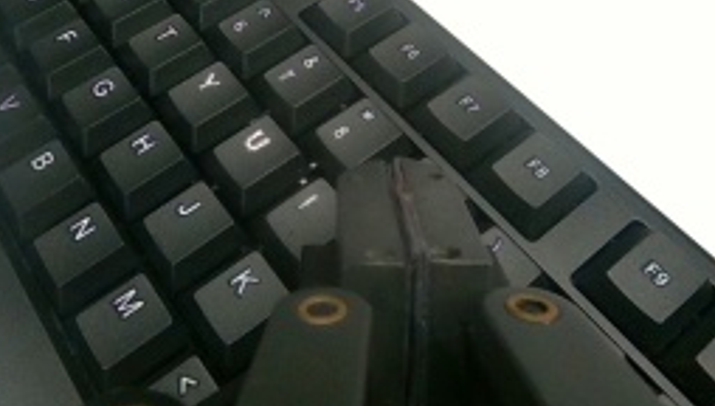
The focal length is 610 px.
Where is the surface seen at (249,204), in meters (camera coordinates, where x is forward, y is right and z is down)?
(0.119, -0.021, 0.000)

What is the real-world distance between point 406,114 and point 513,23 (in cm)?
5.8

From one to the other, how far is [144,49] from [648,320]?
0.380 ft

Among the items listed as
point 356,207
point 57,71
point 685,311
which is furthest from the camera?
point 57,71

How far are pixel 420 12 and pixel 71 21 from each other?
83 mm

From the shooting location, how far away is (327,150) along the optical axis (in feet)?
0.40

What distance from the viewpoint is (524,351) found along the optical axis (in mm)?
62

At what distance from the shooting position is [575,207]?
12.0 centimetres

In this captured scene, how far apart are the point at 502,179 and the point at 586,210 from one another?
1.7cm

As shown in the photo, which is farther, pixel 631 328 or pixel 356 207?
pixel 631 328

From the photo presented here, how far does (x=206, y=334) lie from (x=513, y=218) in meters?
0.06

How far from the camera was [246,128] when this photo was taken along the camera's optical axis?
126 mm

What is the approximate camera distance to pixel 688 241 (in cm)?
11.5

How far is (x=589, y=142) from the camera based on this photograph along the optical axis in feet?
0.50

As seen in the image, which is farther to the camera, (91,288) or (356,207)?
(91,288)

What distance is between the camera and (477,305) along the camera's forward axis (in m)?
0.07

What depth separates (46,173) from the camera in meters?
0.12

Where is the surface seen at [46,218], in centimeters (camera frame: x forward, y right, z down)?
(11.8, -6.1, 0.3)

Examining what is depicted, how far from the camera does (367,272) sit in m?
0.07

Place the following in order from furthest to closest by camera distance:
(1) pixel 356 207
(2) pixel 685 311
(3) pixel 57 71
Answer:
(3) pixel 57 71, (2) pixel 685 311, (1) pixel 356 207

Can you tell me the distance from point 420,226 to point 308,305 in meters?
0.02

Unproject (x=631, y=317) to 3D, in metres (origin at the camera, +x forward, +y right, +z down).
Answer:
(0.109, 0.048, 0.020)
